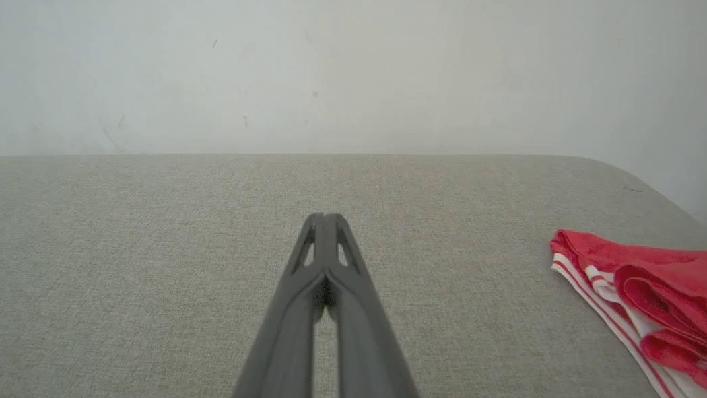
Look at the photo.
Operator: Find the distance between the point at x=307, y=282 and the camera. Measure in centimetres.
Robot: About 7.8 cm
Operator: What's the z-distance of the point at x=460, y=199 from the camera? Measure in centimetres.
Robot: About 35.3 cm
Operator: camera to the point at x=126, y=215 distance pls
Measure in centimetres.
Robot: About 30.3 cm
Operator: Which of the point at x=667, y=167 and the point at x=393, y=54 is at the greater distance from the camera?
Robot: The point at x=667, y=167
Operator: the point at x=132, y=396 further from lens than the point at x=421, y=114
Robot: No
